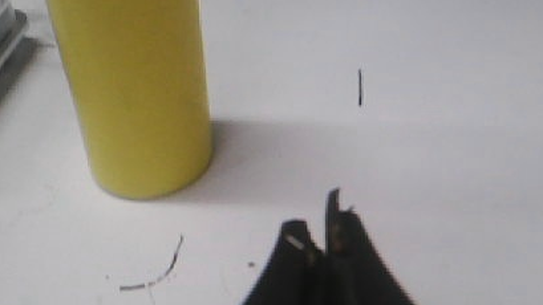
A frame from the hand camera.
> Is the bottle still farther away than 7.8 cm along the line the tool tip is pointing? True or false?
true
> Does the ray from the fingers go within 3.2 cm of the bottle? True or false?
false
